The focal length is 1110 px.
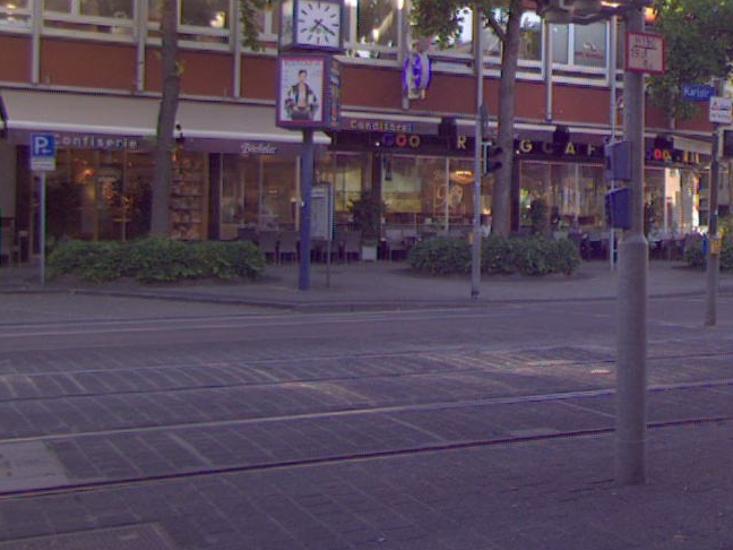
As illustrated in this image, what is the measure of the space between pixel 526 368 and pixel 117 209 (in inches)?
906

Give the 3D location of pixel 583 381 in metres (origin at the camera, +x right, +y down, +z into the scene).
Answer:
(1.69, 0.81, 8.63)

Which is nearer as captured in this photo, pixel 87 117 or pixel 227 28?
pixel 87 117

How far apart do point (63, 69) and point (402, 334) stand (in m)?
17.9

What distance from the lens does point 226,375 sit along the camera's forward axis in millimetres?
9215

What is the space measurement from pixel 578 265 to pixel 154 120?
9911mm

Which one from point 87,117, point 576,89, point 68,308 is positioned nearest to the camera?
point 68,308

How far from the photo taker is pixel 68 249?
916 inches

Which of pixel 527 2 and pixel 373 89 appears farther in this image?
pixel 373 89

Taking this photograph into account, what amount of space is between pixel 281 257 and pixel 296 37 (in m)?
6.75

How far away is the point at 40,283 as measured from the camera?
2154 centimetres

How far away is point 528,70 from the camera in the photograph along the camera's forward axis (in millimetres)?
31896

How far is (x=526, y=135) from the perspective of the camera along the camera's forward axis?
3409 cm

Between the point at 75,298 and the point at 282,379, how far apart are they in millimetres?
11394

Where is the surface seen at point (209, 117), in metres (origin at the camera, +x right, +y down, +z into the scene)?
(-3.43, -3.50, 26.65)

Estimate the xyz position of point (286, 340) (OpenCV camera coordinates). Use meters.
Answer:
(-0.74, 0.61, 11.58)

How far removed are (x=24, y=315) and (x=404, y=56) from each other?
16.1m

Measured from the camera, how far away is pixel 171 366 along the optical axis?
9.68 meters

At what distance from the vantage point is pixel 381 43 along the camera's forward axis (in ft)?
103

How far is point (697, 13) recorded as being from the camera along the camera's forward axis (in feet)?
95.1

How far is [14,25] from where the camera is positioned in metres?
27.1

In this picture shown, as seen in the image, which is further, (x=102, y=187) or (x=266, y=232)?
(x=102, y=187)

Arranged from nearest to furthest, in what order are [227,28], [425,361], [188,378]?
[188,378] → [425,361] → [227,28]
